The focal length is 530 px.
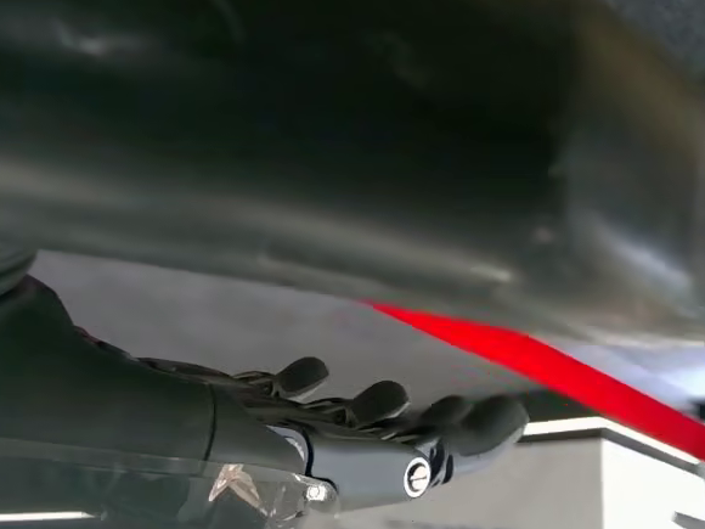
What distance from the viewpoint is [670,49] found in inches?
41.39

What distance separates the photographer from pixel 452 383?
3.05m

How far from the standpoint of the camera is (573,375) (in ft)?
1.99

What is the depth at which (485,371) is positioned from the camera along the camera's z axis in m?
2.81

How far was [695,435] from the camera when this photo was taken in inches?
26.27
